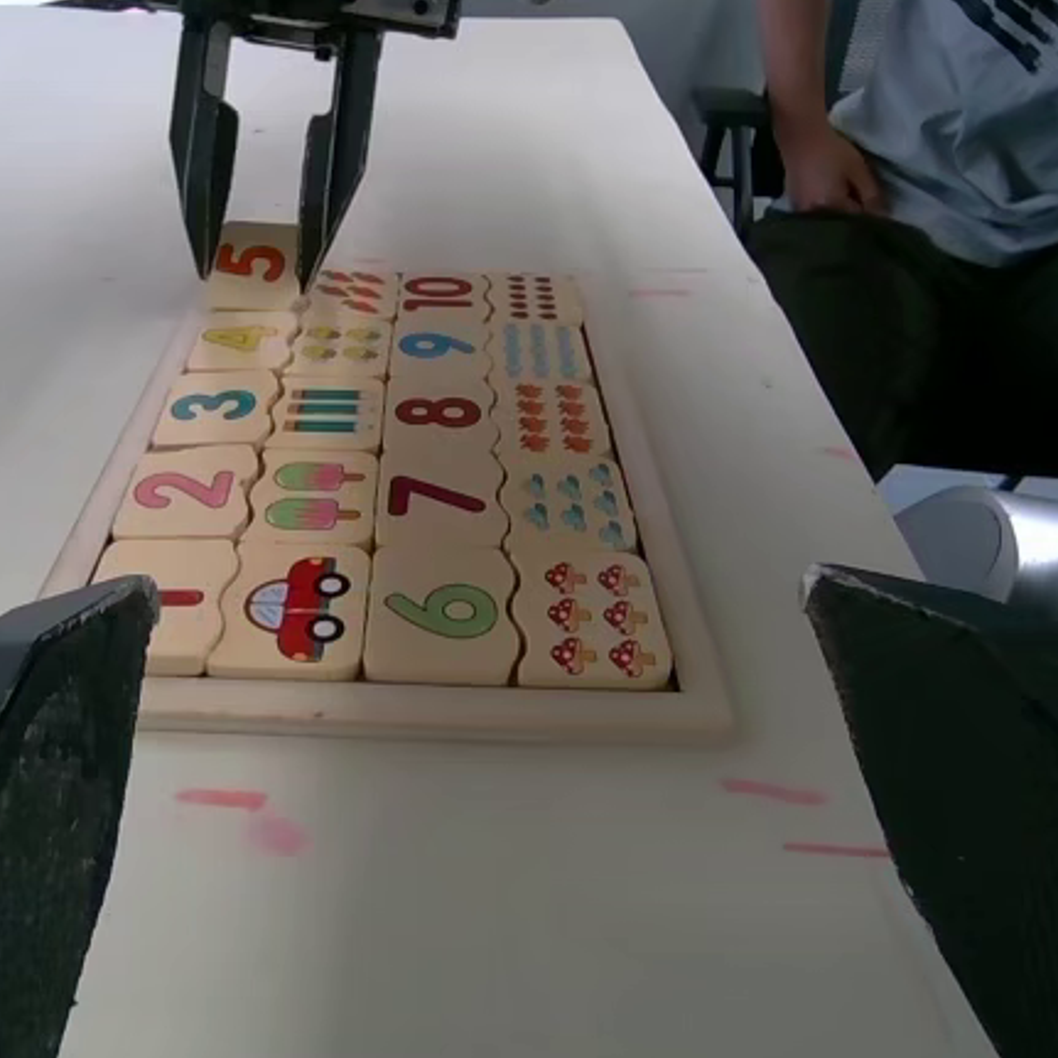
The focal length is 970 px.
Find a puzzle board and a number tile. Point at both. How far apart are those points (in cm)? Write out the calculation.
Puzzle board: at (379, 497), depth ≈ 21.5 cm
Number tile: at (438, 627), depth ≈ 18.3 cm
Gap across the image ≈ 2.7 cm
Depth gap = 21.5 - 18.3 = 3.2 cm
Distance = sqrt(gap across the image^2 + depth gap^2) = sqrt(2.7^2 + 3.2^2) = 4.2 cm
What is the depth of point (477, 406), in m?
0.249
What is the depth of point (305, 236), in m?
0.304
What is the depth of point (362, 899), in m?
0.141
